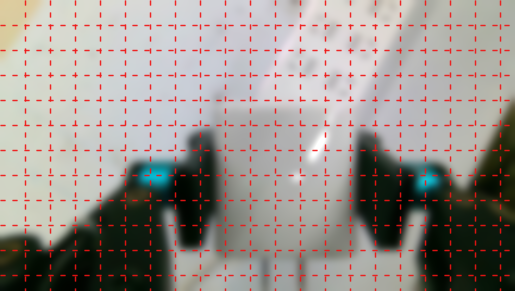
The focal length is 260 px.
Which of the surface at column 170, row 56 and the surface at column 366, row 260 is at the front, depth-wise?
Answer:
the surface at column 366, row 260
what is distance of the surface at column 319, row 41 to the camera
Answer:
~25.0 cm
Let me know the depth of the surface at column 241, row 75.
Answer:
~28.1 cm
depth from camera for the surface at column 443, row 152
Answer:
~25.8 cm
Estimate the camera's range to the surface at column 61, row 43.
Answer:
~30.0 cm
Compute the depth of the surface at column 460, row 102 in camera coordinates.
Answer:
~26.3 cm
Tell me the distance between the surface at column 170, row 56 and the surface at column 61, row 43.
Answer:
~13.2 cm
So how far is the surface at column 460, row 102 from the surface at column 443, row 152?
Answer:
~5.4 cm
